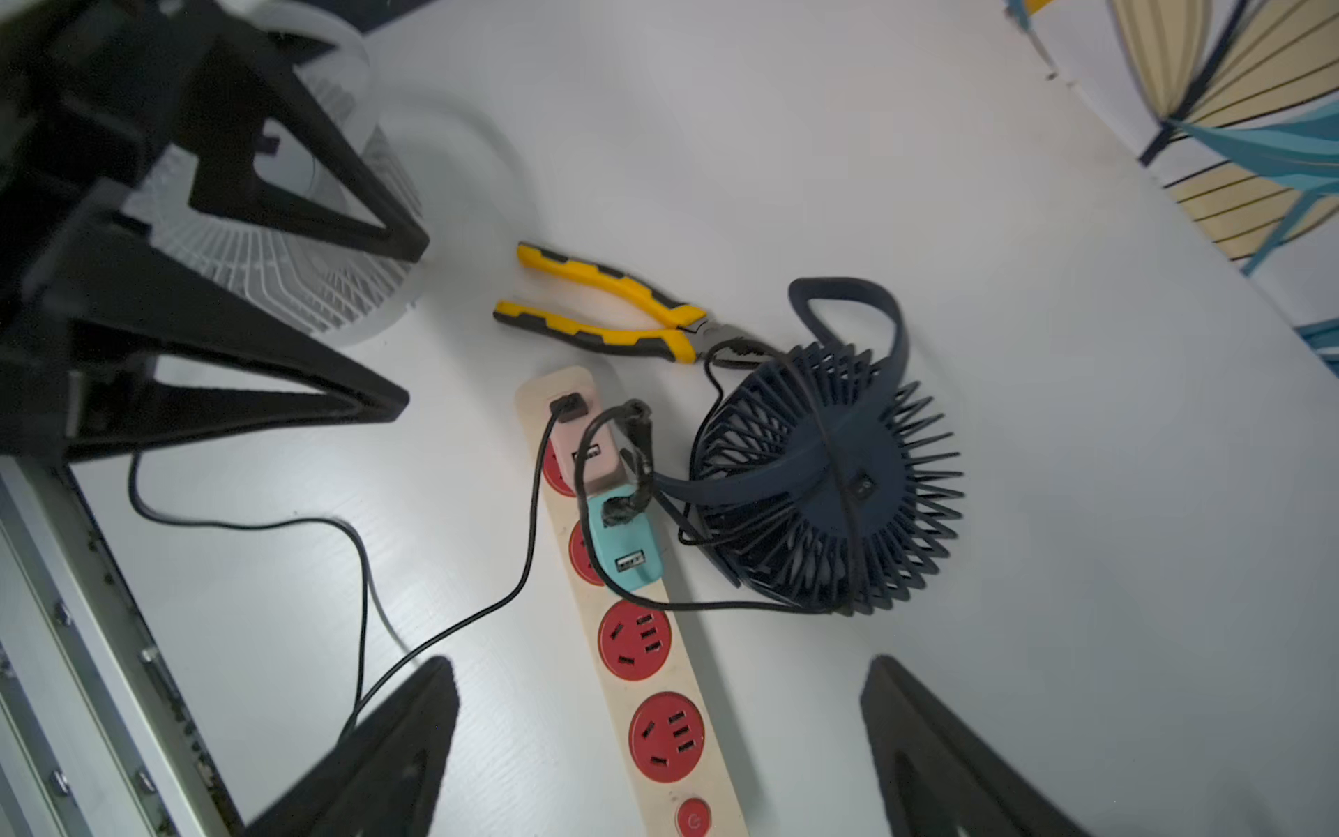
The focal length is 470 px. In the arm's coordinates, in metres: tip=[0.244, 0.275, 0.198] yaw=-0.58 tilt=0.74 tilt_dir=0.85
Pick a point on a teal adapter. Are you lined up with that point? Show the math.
Teal adapter: at (626, 544)
Spot straight below the gripper: (623, 602)
Gap right in the picture ≈ -0.002 m
Gap up in the picture ≈ 0.026 m
Picture right, in the arm's axes = (cos(yaw), sin(yaw)) = (cos(-0.58), sin(-0.58)) = (0.836, -0.548)
Picture up, in the arm's axes = (-sin(yaw), cos(yaw)) = (0.548, 0.836)
Move = gap right × picture right + gap up × picture up = -0.002 × (0.836, -0.548) + 0.026 × (0.548, 0.836) = (0.013, 0.023) m
Goal = tip + move = (0.244, 0.275) + (0.013, 0.023) = (0.257, 0.298) m
Distance to move = √(0.013² + 0.023²) = 0.026 m
Lined up (within 0.02 m)? 0.026 ≥ 0.02, so no
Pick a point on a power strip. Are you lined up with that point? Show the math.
Power strip: at (638, 653)
Spot straight below the gripper: (623, 602)
Gap right in the picture ≈ 0.008 m
Gap up in the picture ≈ -0.022 m
Picture right, in the arm's axes = (cos(yaw), sin(yaw)) = (cos(-0.58), sin(-0.58)) = (0.836, -0.548)
Picture up, in the arm's axes = (-sin(yaw), cos(yaw)) = (0.548, 0.836)
Move = gap right × picture right + gap up × picture up = 0.008 × (0.836, -0.548) + (-0.022) × (0.548, 0.836) = (-0.005, -0.023) m
Goal = tip + move = (0.244, 0.275) + (-0.005, -0.023) = (0.239, 0.252) m
Distance to move = √((-0.005)² + (-0.023)²) = 0.024 m
Lined up (within 0.02 m)? 0.024 ≥ 0.02, so no
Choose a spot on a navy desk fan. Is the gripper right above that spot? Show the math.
Navy desk fan: at (819, 499)
Spot straight below the gripper: (623, 602)
Gap right in the picture ≈ 0.091 m
Gap up in the picture ≈ 0.046 m
Picture right, in the arm's axes = (cos(yaw), sin(yaw)) = (cos(-0.58), sin(-0.58)) = (0.836, -0.548)
Picture up, in the arm's axes = (-sin(yaw), cos(yaw)) = (0.548, 0.836)
Move = gap right × picture right + gap up × picture up = 0.091 × (0.836, -0.548) + 0.046 × (0.548, 0.836) = (0.101, -0.011) m
Goal = tip + move = (0.244, 0.275) + (0.101, -0.011) = (0.345, 0.264) m
Distance to move = √(0.101² + (-0.011)²) = 0.102 m
Lined up (within 0.02 m)? 0.102 ≥ 0.02, so no
